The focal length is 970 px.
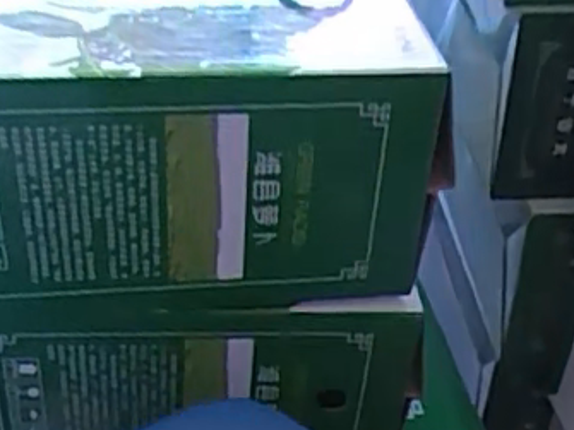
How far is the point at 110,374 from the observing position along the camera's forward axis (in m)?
0.549

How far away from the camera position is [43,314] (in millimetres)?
511

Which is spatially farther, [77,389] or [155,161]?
[77,389]

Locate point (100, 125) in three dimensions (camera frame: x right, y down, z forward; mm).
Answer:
(-84, -40, 444)

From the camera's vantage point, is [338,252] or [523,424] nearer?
[338,252]

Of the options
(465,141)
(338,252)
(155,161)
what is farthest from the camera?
(465,141)

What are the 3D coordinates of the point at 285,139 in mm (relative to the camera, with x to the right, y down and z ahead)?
(-1, -36, 468)

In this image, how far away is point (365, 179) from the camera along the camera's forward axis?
19.35 inches

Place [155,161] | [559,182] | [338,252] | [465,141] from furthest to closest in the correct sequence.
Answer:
[465,141] → [559,182] → [338,252] → [155,161]

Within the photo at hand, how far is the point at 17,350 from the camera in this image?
1.740ft

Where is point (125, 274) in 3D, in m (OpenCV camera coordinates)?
(-0.082, 0.031, 0.500)

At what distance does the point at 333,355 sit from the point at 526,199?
0.193 meters

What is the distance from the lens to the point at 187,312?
1.731 feet

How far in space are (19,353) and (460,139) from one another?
39.3 centimetres

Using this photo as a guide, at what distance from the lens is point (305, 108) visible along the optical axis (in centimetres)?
45.7

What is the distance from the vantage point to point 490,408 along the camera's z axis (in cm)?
78.9

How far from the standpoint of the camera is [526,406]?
0.771m

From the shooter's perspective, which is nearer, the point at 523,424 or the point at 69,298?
the point at 69,298

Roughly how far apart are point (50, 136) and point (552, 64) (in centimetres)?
32.3

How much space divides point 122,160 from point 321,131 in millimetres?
95

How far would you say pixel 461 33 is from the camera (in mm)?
804

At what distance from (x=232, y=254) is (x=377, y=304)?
9.0 cm

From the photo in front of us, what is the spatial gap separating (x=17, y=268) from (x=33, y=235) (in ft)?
0.069
